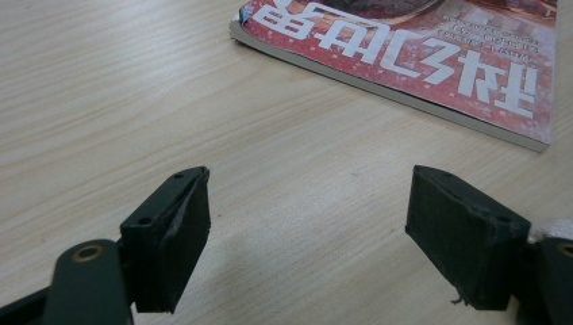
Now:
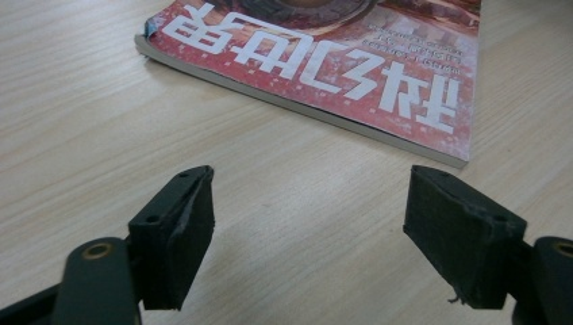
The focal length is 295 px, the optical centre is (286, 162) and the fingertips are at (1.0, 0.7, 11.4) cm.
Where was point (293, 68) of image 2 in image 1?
[373, 54]
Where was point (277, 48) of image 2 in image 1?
[357, 35]
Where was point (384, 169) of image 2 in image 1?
[463, 149]
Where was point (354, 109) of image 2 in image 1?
[434, 92]
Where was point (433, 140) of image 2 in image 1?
[512, 123]
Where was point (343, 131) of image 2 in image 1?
[422, 113]
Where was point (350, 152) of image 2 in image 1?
[430, 132]
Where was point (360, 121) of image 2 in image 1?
[440, 103]
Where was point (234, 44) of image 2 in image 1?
[317, 30]
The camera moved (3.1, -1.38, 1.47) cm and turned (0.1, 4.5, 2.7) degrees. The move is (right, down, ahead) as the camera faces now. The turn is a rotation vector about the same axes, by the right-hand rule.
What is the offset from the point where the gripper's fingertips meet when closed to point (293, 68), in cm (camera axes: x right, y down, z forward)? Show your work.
Same point in image 1: (373, 54)
Lens distortion: small
Corrected for the turn = (373, 54) rotated by (-0.1, -4.5, -2.7) degrees = (343, 53)
Shift in x = 343 - 293 = 50 px
Pixels from centre = 343 - 286 = 57 px
Depth = (focal length * move right - pixels from centre * move ahead) / shift = (295 * 3.1 - 57 * 1.47) / 50 = (914.5 - 83.79) / 50 = 830.71 / 50 = 16.6 cm
Right of the camera = (x - centre x) * depth / focal length = (293 - 286) * 16.6 / 295 = 0.4 cm
Down from the camera = (y - centre y) * depth / focal length = (68 - 162) * 16.6 / 295 = -5.3 cm
Offset = (right, down, depth) - fingertips = (0.4, -5.3, 16.6) - (1.0, 0.7, 11.4) = (-0.6, -6.0, 5.2) cm
Between the fingers? no
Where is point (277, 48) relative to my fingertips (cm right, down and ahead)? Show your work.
Same point in image 1: (357, 35)
Lens distortion: small
Corrected for the turn = (357, 35) rotated by (-0.1, -4.5, -2.7) degrees = (327, 35)
Shift in x = 327 - 277 = 50 px
Pixels from centre = 327 - 286 = 41 px
Depth = (focal length * move right - pixels from centre * move ahead) / shift = (295 * 3.1 - 41 * 1.47) / 50 = (914.5 - 60.27) / 50 = 854.23 / 50 = 17.1 cm
Right of the camera = (x - centre x) * depth / focal length = (277 - 286) * 17.1 / 295 = -0.5 cm
Down from the camera = (y - centre y) * depth / focal length = (48 - 162) * 17.1 / 295 = -6.6 cm
Offset = (right, down, depth) - fingertips = (-0.5, -6.6, 17.1) - (1.0, 0.7, 11.4) = (-1.5, -7.3, 5.7) cm
Between the fingers? no
